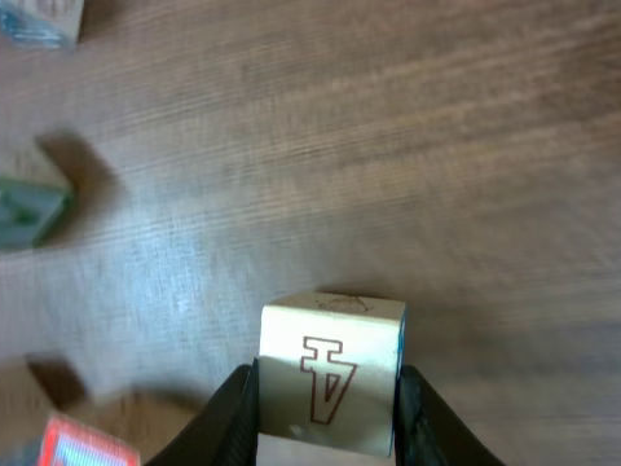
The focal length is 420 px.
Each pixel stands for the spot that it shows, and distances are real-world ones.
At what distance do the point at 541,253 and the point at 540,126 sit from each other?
1.35 inches

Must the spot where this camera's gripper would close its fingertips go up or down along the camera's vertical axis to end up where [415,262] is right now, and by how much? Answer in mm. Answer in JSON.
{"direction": "up", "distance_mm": 26}

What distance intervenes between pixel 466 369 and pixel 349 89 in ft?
0.284

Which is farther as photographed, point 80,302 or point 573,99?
point 80,302

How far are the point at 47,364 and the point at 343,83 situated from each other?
0.138m

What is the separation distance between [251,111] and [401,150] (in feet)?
0.161

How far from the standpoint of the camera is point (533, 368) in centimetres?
10.7

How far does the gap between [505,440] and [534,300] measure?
0.124 feet

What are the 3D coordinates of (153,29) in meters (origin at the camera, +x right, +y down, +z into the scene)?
(-0.054, -0.070, 0.146)

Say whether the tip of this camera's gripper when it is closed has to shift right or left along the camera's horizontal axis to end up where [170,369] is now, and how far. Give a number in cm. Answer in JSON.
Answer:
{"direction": "left", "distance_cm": 4.9}

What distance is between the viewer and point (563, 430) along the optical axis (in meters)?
0.104

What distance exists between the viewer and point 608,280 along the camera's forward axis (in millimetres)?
104

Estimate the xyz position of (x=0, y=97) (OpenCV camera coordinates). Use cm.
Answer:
(-11.7, -5.1, 16.2)

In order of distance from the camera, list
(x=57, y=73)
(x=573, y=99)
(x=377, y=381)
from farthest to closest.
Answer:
1. (x=57, y=73)
2. (x=573, y=99)
3. (x=377, y=381)

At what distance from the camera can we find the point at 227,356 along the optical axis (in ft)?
0.429

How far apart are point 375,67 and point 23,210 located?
11.9 centimetres

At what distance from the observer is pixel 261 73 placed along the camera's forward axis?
0.437ft

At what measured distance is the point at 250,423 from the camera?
0.082 meters

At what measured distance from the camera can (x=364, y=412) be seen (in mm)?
88

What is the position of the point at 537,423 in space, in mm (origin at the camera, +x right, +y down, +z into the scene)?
(59, 50, 106)

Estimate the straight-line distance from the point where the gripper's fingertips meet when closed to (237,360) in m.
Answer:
0.044

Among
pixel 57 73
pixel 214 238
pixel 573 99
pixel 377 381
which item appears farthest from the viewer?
pixel 57 73

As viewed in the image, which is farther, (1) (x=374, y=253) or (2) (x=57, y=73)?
(2) (x=57, y=73)

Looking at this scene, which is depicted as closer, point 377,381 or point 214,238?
point 377,381

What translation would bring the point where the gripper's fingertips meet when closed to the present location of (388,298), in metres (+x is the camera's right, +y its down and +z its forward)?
(0.018, -0.016, 0.023)

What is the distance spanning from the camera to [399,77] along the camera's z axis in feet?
0.398

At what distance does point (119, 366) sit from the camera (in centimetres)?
14.1
